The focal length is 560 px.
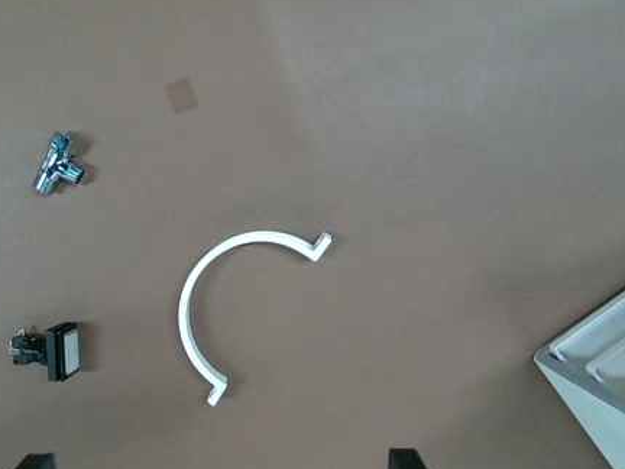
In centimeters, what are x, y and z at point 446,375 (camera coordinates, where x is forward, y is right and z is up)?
(56.9, 13.3, -14.1)

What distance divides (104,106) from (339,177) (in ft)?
0.757

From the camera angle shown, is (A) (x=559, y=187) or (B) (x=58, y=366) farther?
(A) (x=559, y=187)

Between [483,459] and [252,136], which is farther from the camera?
[483,459]

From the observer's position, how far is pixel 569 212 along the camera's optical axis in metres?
0.569

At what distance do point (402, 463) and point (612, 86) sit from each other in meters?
0.537

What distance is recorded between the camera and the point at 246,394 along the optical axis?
54.9 cm

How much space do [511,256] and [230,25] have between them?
0.349 metres

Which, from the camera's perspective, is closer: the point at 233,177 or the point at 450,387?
the point at 233,177

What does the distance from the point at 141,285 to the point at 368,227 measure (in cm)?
22.6

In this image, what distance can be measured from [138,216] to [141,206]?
0.010 m

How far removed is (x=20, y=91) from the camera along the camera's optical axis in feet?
1.650

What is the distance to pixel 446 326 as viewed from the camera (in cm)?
56.5

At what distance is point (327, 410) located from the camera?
559mm

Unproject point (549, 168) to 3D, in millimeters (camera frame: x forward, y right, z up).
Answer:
(564, 227, 63)

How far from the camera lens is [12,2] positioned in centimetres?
49.6

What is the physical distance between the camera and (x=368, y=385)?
0.562m

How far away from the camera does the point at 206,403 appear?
545 millimetres

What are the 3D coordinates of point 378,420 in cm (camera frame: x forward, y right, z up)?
(56.5, 6.5, -18.7)

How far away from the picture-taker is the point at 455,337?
0.567 meters

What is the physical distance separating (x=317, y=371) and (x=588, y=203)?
1.019 ft
